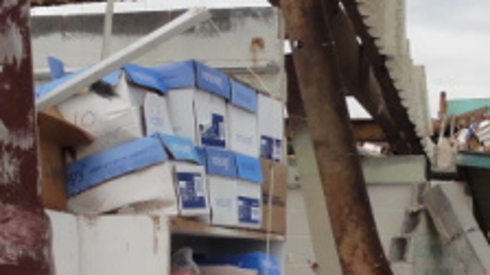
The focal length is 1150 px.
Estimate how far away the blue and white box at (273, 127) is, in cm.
542.6
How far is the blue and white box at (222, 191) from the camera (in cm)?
466.8
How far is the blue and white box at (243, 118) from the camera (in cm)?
503.9
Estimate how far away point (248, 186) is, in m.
5.020
